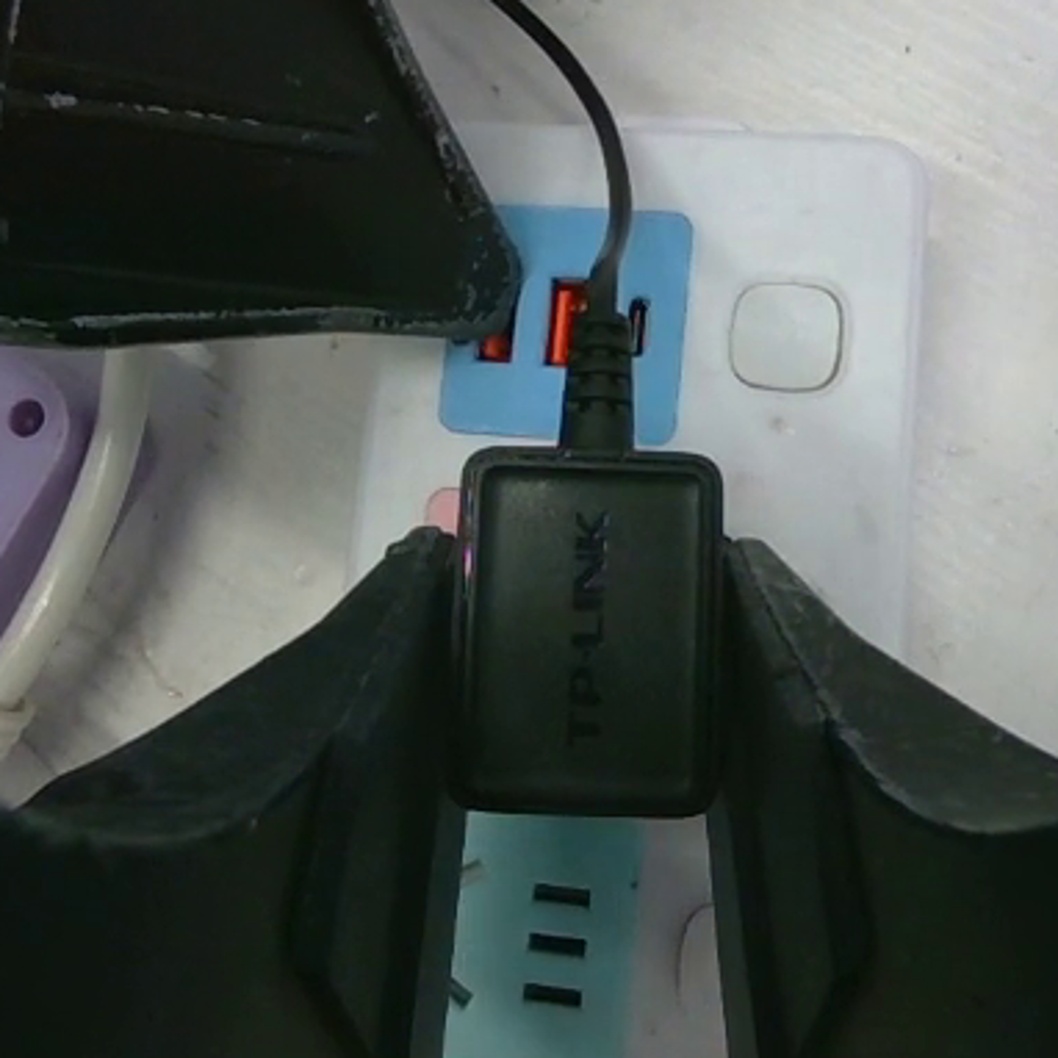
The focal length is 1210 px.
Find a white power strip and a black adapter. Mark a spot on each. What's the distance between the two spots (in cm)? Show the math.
White power strip: pixel (580, 937), depth ≈ 16.7 cm
Black adapter: pixel (588, 585), depth ≈ 12.3 cm
Gap across the image ≈ 5.6 cm
Depth gap = 16.7 - 12.3 = 4.4 cm
Straight-line distance = sqrt(gap across the image^2 + depth gap^2) = sqrt(5.6^2 + 4.4^2) = 7.1 cm
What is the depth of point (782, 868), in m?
0.10
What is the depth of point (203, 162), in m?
0.13
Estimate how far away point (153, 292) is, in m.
0.13
